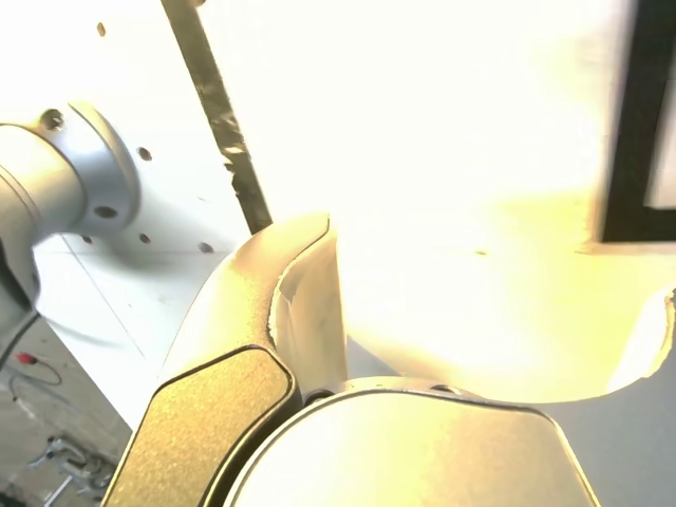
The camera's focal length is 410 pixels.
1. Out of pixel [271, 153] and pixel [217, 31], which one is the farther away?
Pixel [271, 153]
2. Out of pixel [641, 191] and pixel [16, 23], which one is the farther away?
Pixel [16, 23]
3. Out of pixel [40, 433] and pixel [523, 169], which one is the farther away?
Pixel [40, 433]
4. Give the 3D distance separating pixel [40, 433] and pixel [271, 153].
About 3547 mm
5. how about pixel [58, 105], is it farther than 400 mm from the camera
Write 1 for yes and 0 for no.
0
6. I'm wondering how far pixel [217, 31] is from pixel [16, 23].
About 124 mm
